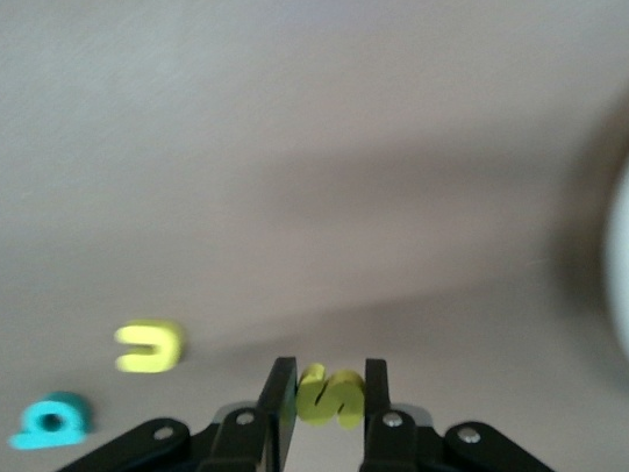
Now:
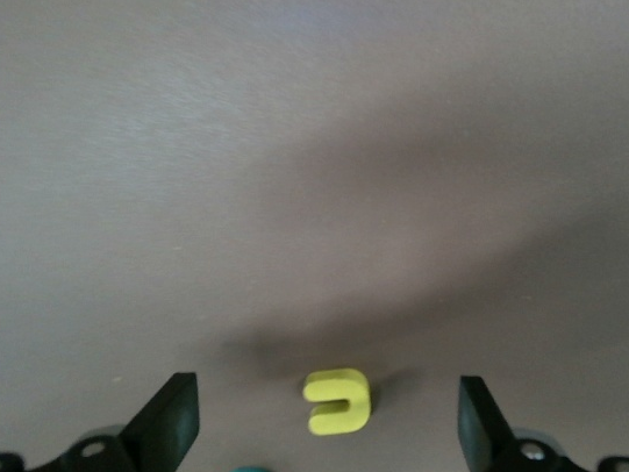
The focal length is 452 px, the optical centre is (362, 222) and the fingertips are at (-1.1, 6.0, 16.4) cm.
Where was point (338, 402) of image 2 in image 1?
[149, 346]
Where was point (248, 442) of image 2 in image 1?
[68, 369]
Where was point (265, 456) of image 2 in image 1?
[82, 383]
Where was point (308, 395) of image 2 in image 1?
[124, 337]
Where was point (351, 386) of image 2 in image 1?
[165, 334]
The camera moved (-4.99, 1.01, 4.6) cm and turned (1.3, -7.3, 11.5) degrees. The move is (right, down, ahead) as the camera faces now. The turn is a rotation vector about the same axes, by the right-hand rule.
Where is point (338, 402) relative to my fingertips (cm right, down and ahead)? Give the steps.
Match in image 1: (149, 346)
Lens distortion: small
Corrected for the turn = (149, 346) rotated by (-1.3, 7.3, -11.5) degrees = (242, 384)
Shift in x = 242 - 338 = -96 px
Pixels from centre = 242 - 362 = -120 px
Depth = (focal length * move right - pixels from centre * move ahead) / shift = (452 * (-4.99) - (-120) * 4.6) / (-96) = (-2255.48 - (-552)) / (-96) = -1703.48 / (-96) = 17.7 cm
Right of the camera = (x - centre x) * depth / focal length = (338 - 362) * 17.7 / 452 = -0.9 cm
Down from the camera = (y - centre y) * depth / focal length = (402 - 222) * 17.7 / 452 = 7.0 cm
From the fingertips = (right, down, depth) - fingertips = (-0.9, 7.0, 17.7) - (-1.1, 6.0, 16.4) = (0.2, 1.0, 1.3) cm
Between the fingers? maybe
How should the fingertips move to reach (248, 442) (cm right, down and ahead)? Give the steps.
Match in image 1: (68, 369)
Lens distortion: small
Corrected for the turn = (68, 369) rotated by (-1.3, 7.3, -11.5) degrees = (175, 417)
Shift in x = 175 - 248 = -73 px
Pixels from centre = 175 - 362 = -187 px
Depth = (focal length * move right - pixels from centre * move ahead) / shift = (452 * (-4.99) - (-187) * 4.6) / (-73) = (-2255.48 - (-860.2)) / (-73) = -1395.28 / (-73) = 19.1 cm
Right of the camera = (x - centre x) * depth / focal length = (248 - 362) * 19.1 / 452 = -4.8 cm
Down from the camera = (y - centre y) * depth / focal length = (442 - 222) * 19.1 / 452 = 9.3 cm
From the fingertips = (right, down, depth) - fingertips = (-4.8, 9.3, 19.1) - (-1.1, 6.0, 16.4) = (-3.7, 3.3, 2.7) cm
Between the fingers? no
